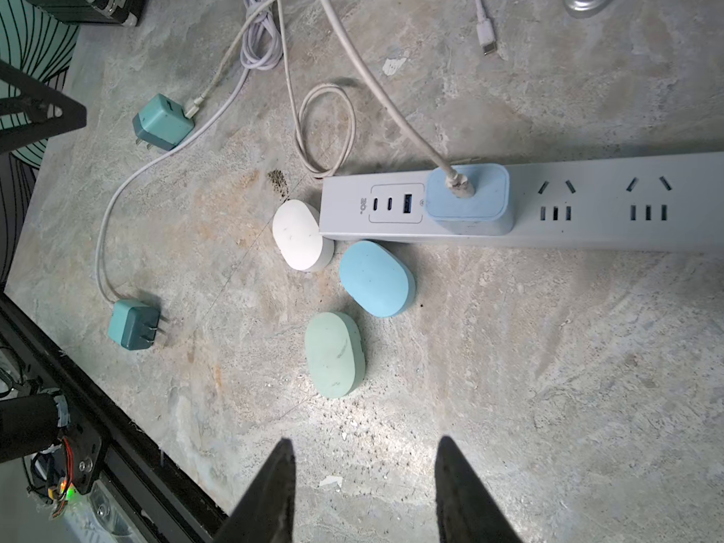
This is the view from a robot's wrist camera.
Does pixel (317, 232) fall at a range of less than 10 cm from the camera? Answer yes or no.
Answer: no
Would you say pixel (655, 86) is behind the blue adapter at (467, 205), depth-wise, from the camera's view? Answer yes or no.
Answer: yes
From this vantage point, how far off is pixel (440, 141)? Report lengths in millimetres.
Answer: 263 mm
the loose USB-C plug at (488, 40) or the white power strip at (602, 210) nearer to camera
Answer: the white power strip
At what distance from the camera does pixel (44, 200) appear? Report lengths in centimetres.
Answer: 51.4 cm
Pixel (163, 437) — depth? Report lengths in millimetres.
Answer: 362 mm
